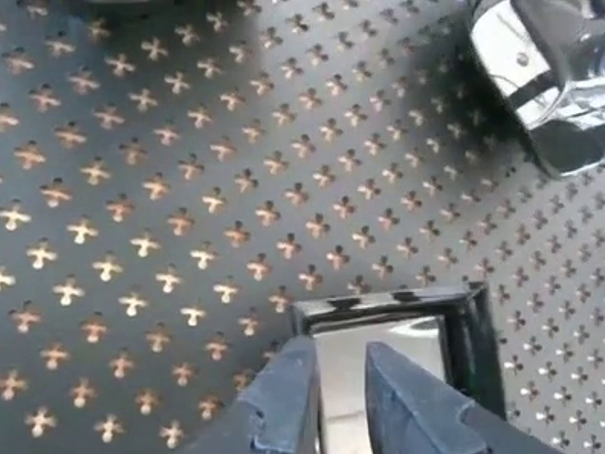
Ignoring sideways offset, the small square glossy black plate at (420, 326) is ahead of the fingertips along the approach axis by 4.5 cm.
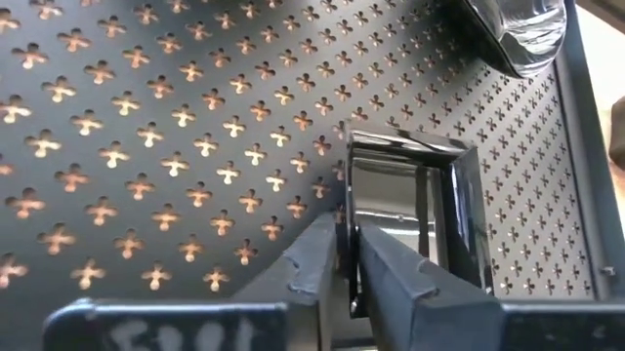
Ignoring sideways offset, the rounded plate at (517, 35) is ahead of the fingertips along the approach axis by 6.7 cm.
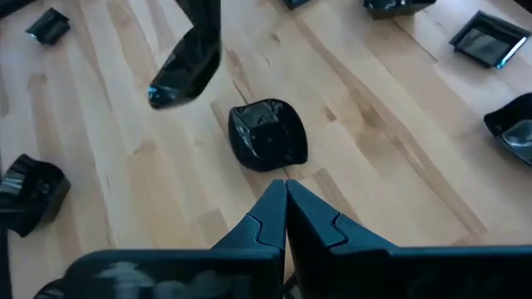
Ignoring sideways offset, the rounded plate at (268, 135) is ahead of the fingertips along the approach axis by 19.7 cm.
